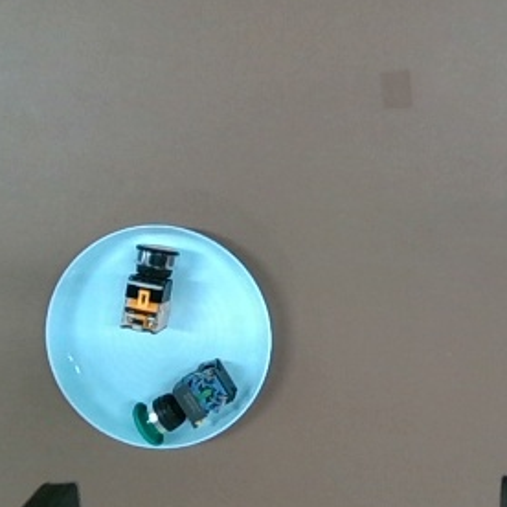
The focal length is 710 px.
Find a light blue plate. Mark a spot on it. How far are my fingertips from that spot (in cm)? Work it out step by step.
Where the fingertips would meet: pixel (295, 496), depth: about 16.4 cm
Light blue plate: pixel (111, 366), depth: about 59.3 cm
Ahead = object depth - fingertip depth = 59.3 - 16.4 = 42.9 cm
Right of the fingertips: about -18.1 cm
Down from the fingertips: about 5.4 cm
Distance = sqrt(ahead^2 + right^2 + down^2) = sqrt(42.9^2 + (-18.1)^2 + 5.4^2) = 46.9 cm
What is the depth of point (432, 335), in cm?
58.8
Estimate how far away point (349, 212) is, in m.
0.581
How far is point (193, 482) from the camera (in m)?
0.603
